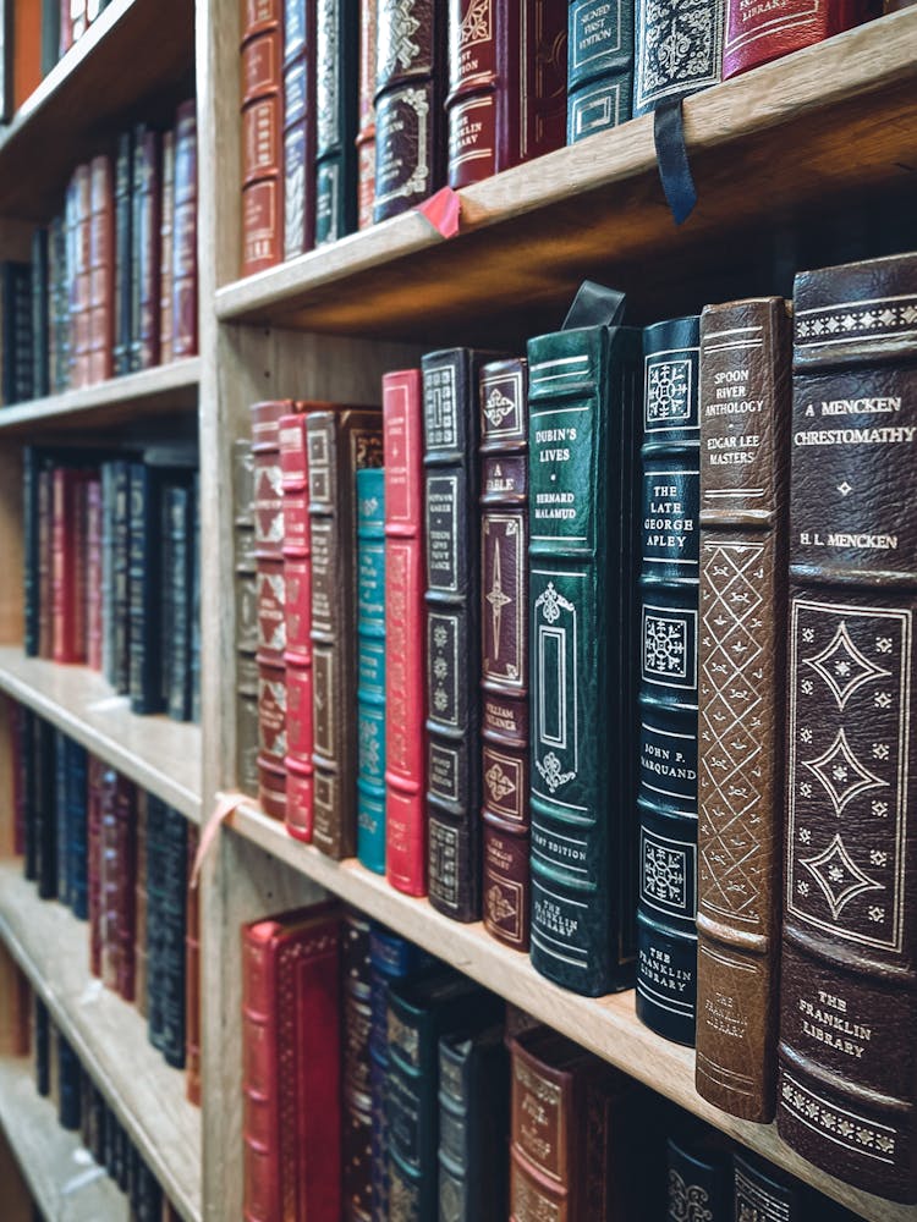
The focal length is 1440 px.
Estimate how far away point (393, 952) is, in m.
0.68
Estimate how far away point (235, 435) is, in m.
0.73
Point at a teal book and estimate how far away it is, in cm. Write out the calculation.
Position in the image: (582, 651)
Endpoints: (582, 989), (602, 290)
Apparent span = √((602 - 582)² + (989 - 290)²) = 699 px
Actual span ≈ 24.4 cm
Depth = focal length × actual span / apparent span = 1440 × 24.4 / 699 = 50.3 cm
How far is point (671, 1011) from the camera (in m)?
0.48
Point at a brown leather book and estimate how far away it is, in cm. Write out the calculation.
Position in the image: (739, 694)
Endpoints: (739, 1110), (745, 303)
Apparent span = √((745 - 739)² + (1110 - 303)²) = 807 px
Actual span ≈ 24.5 cm
Depth = focal length × actual span / apparent span = 1440 × 24.5 / 807 = 43.7 cm
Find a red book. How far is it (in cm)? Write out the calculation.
Position in the image: (405, 633)
Endpoints: (405, 369), (408, 893)
Apparent span = √((408 - 405)² + (893 - 369)²) = 524 px
Actual span ≈ 21.8 cm
Depth = focal length × actual span / apparent span = 1440 × 21.8 / 524 = 59.9 cm
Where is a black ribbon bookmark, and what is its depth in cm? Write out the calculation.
Position in the image: (674, 159)
Endpoints: (664, 102), (681, 223)
Apparent span = √((681 - 664)² + (223 - 102)²) = 122 px
Actual span ≈ 3.8 cm
Depth = focal length × actual span / apparent span = 1440 × 3.8 / 122 = 44.9 cm
